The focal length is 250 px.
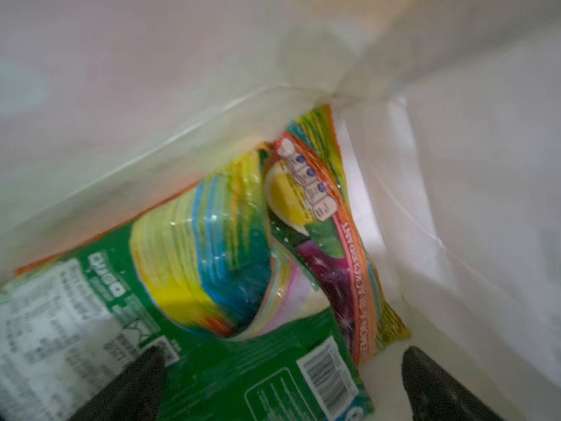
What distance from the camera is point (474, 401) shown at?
0.06m

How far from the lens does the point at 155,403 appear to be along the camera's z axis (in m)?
0.09

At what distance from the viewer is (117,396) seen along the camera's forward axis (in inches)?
2.72

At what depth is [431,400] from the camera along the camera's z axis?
73 mm

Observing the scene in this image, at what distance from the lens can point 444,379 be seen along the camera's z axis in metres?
0.07

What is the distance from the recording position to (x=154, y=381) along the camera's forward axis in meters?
0.09

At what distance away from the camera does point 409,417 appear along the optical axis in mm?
130

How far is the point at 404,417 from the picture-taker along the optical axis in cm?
13.1
